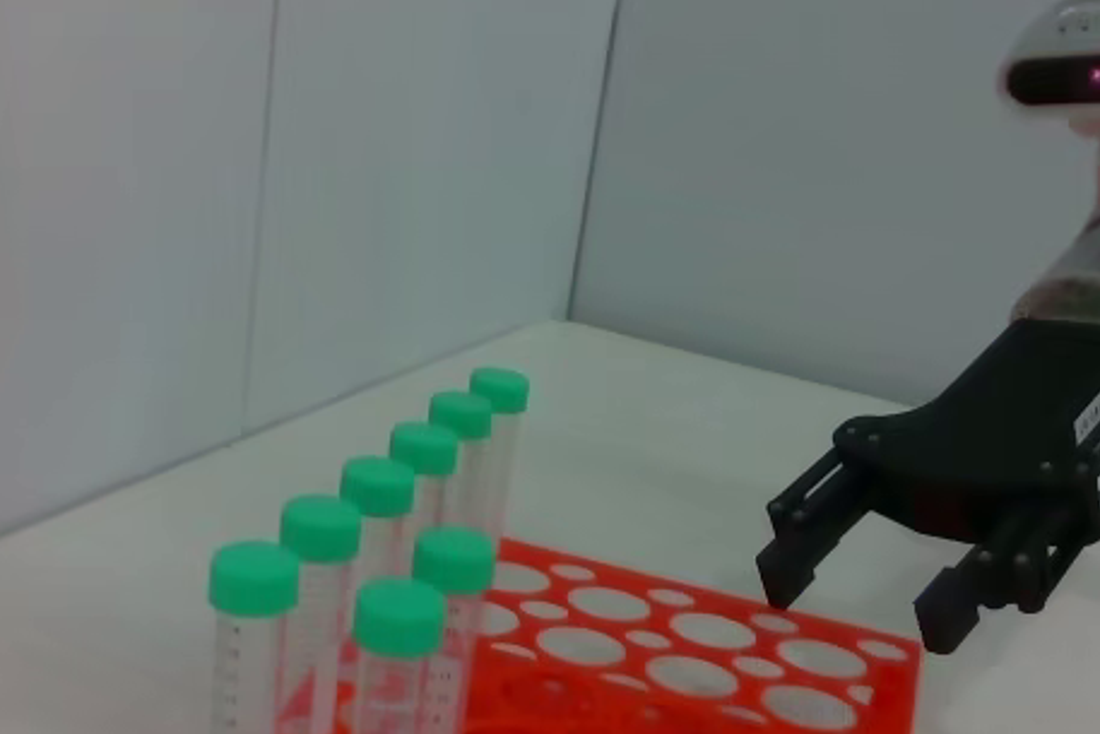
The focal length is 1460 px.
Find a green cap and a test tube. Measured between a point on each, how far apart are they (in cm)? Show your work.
Green cap: pixel (253, 578), depth ≈ 34.6 cm
Test tube: pixel (398, 610), depth ≈ 34.0 cm
Difference across the image ≈ 3.5 cm
Depth difference = 34.6 − 34.0 = 0.6 cm
Total distance = √(difference across the image² + depth difference²) = √(3.5² + 0.6²) = 3.6 cm
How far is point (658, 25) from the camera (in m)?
0.98
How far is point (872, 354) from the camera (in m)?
0.97
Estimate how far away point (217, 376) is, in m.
0.71
